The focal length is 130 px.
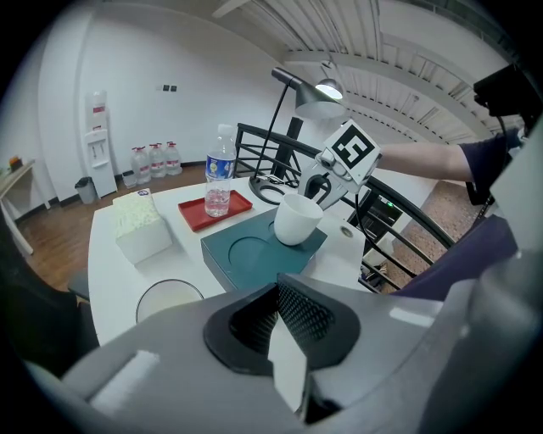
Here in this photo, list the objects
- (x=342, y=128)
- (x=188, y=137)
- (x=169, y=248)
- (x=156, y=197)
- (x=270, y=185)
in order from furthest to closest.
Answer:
1. (x=188, y=137)
2. (x=270, y=185)
3. (x=156, y=197)
4. (x=169, y=248)
5. (x=342, y=128)

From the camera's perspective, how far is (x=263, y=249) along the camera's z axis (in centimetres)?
22.2

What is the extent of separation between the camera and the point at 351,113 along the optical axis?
3.06 metres

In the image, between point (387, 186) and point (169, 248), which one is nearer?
point (169, 248)

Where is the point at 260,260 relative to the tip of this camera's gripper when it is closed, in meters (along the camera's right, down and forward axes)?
(-0.031, 0.023, 0.092)

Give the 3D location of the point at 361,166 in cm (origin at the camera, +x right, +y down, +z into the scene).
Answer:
(13.0, -7.1, 16.5)

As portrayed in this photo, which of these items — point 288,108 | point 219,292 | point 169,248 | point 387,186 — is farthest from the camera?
point 288,108

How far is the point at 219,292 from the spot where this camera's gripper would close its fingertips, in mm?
160

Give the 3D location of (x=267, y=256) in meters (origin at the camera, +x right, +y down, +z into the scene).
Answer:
(-0.012, 0.072, 0.213)

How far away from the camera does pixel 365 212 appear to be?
78.8 centimetres

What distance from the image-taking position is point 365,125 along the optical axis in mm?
2985

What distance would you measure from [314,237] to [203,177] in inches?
85.85

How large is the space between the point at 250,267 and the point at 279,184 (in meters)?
0.51

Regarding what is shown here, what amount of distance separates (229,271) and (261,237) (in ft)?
0.30

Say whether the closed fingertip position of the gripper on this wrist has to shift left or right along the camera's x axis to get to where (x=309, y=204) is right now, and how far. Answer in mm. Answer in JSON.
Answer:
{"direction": "right", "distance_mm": 60}

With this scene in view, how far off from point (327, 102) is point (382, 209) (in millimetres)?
4616

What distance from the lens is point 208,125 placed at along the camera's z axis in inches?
70.93

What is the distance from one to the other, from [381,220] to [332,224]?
0.56 metres

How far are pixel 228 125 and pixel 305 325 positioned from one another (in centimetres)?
31.3

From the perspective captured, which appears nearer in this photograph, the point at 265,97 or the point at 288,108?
the point at 265,97

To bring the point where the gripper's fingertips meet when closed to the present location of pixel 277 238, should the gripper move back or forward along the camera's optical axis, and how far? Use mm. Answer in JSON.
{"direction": "forward", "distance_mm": 142}

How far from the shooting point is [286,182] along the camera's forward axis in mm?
661

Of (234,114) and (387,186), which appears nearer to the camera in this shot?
(387,186)

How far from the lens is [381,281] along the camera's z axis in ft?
8.56

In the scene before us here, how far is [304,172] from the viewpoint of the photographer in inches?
10.22

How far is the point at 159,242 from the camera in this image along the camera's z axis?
0.644 ft

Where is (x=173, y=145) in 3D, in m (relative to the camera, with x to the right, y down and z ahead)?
(-1.553, -1.060, 1.534)
